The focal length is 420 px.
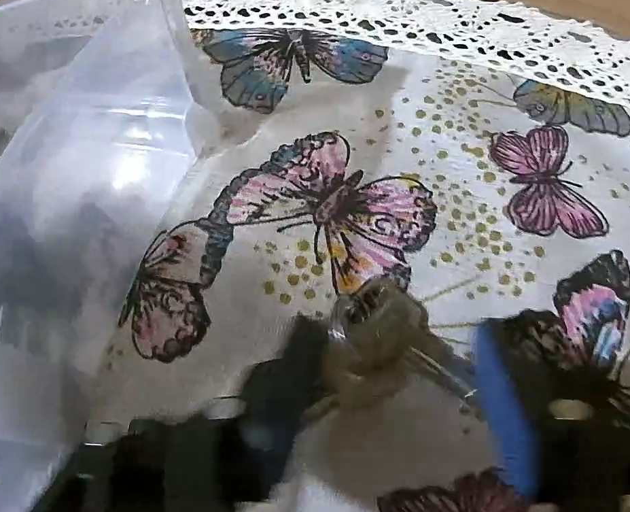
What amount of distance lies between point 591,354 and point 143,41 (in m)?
0.177

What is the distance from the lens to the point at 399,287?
0.127 metres

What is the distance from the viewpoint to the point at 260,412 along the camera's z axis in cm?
8.2

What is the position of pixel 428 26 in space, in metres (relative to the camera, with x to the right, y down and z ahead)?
(0.047, -0.102, 0.162)

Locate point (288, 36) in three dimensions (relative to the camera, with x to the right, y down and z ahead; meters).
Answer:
(-0.016, -0.101, 0.177)

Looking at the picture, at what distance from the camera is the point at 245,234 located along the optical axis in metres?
0.142

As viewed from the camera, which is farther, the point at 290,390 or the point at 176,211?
the point at 176,211

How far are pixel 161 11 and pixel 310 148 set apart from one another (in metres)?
0.075

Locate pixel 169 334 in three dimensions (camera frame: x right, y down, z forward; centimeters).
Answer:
(-4.8, 2.5, 13.0)

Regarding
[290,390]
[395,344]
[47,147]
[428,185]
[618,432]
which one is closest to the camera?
[618,432]

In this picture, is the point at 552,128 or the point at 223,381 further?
the point at 552,128

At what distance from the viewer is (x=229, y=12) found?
185mm

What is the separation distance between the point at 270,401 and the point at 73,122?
182mm

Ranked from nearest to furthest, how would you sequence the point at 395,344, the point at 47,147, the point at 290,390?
the point at 290,390 < the point at 395,344 < the point at 47,147

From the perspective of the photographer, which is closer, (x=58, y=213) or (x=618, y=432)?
(x=618, y=432)

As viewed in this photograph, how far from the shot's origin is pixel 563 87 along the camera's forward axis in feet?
0.485

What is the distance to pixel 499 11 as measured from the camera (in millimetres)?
146

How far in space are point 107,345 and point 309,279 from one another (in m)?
0.075

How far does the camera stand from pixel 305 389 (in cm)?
9.2

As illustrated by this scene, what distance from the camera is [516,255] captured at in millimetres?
125

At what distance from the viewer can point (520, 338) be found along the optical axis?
0.374ft

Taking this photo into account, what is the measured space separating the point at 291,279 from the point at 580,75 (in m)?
0.148
